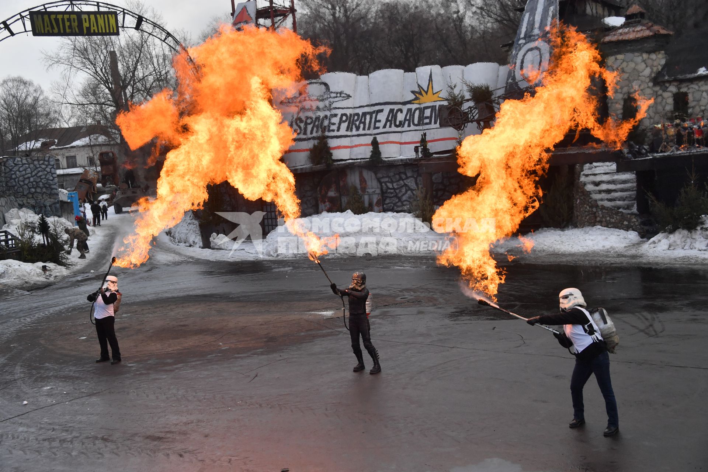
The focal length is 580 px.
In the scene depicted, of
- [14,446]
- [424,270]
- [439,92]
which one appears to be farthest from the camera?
[439,92]

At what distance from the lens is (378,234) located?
23.6 metres

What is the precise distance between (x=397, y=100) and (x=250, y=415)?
23003 mm

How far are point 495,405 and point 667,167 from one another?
1559 centimetres

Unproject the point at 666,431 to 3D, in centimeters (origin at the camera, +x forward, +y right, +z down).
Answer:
(596, 323, 202)

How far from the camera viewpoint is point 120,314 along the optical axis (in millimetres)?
14281

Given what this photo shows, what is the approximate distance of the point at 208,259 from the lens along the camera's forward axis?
76.4 feet

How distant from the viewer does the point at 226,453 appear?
20.0ft

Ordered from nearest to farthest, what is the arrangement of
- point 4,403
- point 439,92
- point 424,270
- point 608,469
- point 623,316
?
point 608,469 → point 4,403 → point 623,316 → point 424,270 → point 439,92

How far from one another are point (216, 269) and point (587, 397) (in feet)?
52.3

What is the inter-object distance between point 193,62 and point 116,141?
3094 cm

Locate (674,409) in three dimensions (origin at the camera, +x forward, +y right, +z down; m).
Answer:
(6.51, 3.61, 1.96)

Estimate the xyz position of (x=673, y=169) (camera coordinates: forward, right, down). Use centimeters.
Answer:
(1933, 1071, -224)

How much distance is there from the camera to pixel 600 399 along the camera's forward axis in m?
6.95

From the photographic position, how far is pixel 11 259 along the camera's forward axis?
66.0 ft

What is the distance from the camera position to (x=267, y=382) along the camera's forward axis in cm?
844

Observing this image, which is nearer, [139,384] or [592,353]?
[592,353]

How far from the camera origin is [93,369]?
32.0 ft

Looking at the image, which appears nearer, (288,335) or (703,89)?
(288,335)

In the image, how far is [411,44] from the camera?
43500 millimetres

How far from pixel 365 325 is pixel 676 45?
20938mm

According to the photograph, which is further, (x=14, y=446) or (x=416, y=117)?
(x=416, y=117)

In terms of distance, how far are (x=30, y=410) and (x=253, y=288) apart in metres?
8.99
